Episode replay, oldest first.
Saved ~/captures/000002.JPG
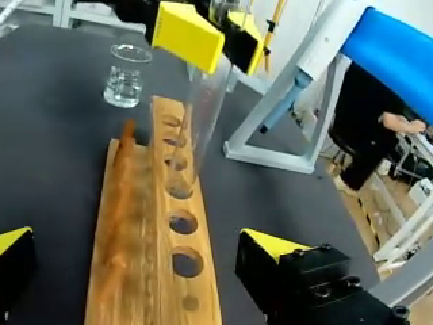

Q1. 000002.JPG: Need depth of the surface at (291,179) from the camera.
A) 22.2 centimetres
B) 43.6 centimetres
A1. B) 43.6 centimetres

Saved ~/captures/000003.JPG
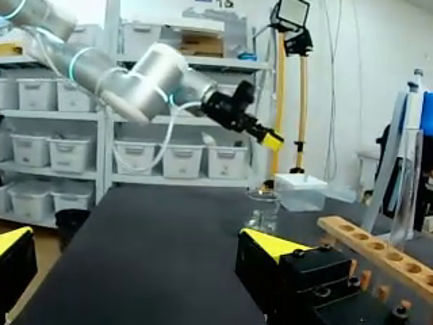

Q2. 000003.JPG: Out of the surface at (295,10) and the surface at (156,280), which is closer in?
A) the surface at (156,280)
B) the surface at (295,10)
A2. A) the surface at (156,280)

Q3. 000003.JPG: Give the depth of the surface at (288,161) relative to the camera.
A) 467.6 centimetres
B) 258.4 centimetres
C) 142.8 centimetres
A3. B) 258.4 centimetres

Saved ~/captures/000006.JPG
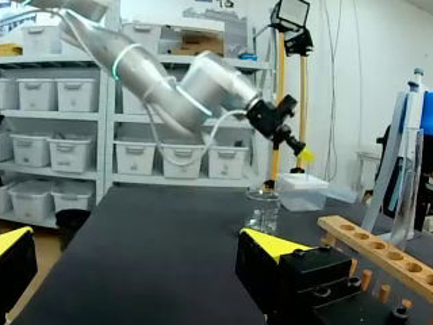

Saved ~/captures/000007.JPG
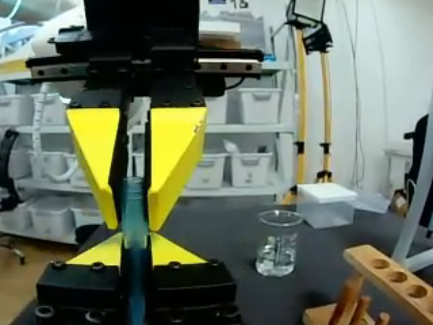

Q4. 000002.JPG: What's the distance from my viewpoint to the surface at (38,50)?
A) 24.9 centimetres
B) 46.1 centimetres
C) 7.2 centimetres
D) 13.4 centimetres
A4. B) 46.1 centimetres

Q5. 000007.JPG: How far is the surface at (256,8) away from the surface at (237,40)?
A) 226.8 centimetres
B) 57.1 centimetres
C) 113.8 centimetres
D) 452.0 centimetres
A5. B) 57.1 centimetres

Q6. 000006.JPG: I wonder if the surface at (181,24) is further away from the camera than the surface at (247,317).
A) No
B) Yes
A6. B) Yes

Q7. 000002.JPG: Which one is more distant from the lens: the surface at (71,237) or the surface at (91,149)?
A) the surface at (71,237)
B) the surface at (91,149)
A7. B) the surface at (91,149)

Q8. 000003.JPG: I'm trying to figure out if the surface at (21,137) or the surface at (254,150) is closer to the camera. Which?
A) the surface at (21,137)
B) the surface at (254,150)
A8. A) the surface at (21,137)

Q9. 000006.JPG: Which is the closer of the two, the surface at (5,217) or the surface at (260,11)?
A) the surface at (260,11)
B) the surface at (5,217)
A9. B) the surface at (5,217)

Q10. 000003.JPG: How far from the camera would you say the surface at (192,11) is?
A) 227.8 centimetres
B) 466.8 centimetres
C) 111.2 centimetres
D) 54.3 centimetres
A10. A) 227.8 centimetres

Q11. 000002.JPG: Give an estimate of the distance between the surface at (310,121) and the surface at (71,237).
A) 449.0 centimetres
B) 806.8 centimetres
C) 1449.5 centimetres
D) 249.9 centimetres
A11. D) 249.9 centimetres

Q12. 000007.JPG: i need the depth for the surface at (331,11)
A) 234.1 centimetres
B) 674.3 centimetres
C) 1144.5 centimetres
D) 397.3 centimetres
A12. A) 234.1 centimetres

